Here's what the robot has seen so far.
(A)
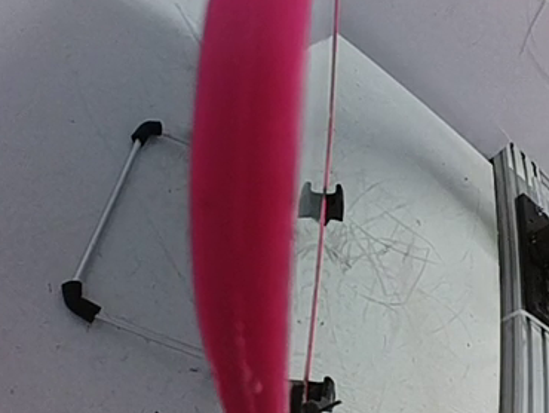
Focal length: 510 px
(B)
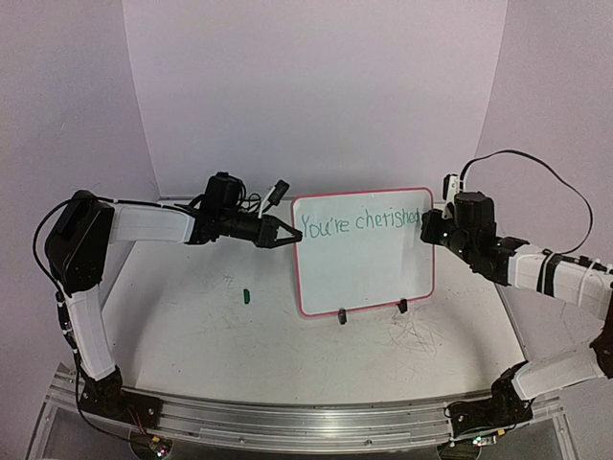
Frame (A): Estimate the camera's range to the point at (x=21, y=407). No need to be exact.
It's roughly 22 cm from the lens.
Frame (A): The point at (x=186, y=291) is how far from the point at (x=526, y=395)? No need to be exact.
Best guess: 34 cm.
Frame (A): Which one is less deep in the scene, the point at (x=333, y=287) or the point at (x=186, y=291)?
It's the point at (x=186, y=291).
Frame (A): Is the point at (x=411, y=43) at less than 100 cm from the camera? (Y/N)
Y
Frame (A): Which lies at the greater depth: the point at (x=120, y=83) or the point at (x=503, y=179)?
The farther one is the point at (x=503, y=179).
